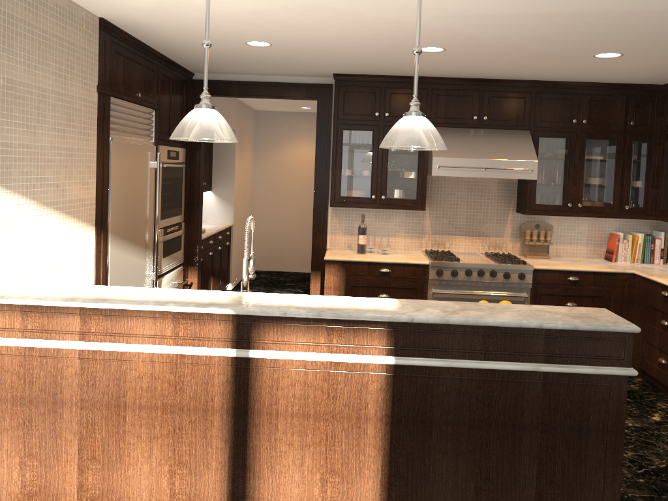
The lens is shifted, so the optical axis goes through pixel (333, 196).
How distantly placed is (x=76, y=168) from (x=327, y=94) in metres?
2.86

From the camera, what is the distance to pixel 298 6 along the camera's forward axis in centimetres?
320

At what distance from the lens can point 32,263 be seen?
296cm

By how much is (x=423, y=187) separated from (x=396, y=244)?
2.25ft

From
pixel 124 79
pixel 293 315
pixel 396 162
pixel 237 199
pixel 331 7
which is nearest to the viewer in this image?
pixel 293 315

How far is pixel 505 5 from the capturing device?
9.92 feet

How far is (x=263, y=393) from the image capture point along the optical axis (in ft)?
8.19

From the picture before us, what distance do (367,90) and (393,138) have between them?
2.89 metres

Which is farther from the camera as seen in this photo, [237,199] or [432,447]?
[237,199]

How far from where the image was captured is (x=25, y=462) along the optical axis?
8.34 feet

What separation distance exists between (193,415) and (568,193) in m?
4.14

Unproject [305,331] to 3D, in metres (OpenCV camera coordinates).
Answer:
(-0.12, 0.58, 2.48)

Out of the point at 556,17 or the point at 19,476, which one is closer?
the point at 19,476

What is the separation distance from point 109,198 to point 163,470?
1.95 metres

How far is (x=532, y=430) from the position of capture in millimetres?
2469

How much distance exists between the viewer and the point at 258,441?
2507 millimetres

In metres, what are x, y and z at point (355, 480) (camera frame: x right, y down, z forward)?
(0.09, 1.23, 2.50)

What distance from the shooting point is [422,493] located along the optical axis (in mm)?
2495

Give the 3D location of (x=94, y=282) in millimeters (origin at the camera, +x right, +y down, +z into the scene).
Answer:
(-1529, 555, 3684)

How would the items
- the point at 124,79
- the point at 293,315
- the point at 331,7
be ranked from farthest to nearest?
the point at 124,79
the point at 331,7
the point at 293,315

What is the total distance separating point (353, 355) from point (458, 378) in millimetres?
458

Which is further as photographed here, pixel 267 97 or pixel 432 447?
pixel 267 97

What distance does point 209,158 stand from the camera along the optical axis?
24.9ft
